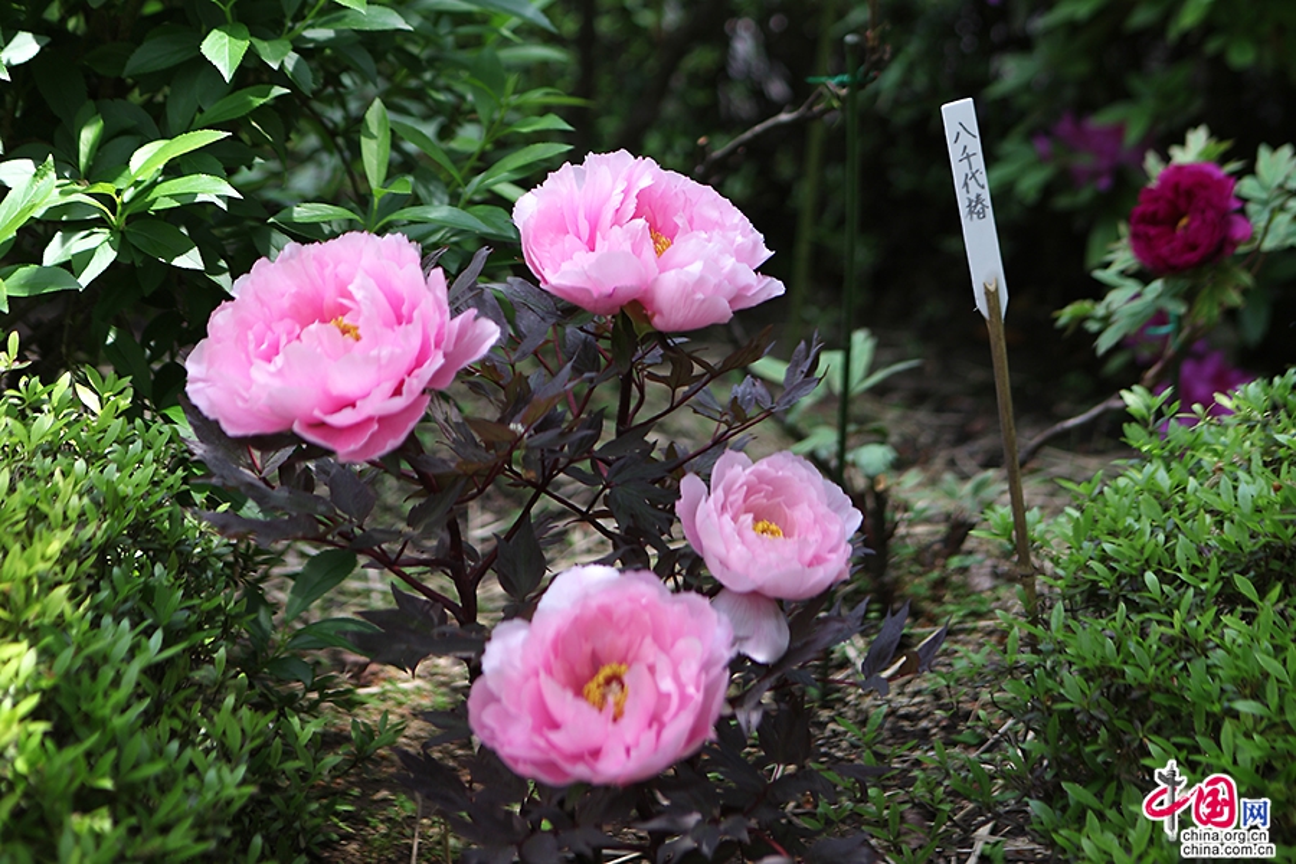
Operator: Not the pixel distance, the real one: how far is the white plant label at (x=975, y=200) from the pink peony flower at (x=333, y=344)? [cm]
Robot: approx. 49.5cm
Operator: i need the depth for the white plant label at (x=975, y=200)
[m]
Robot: approx. 1.122m
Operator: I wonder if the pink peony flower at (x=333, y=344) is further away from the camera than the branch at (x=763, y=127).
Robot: no
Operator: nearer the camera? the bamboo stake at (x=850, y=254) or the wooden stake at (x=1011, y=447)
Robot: the wooden stake
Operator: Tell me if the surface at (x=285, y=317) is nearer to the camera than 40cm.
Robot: no
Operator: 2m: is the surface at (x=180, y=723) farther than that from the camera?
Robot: no
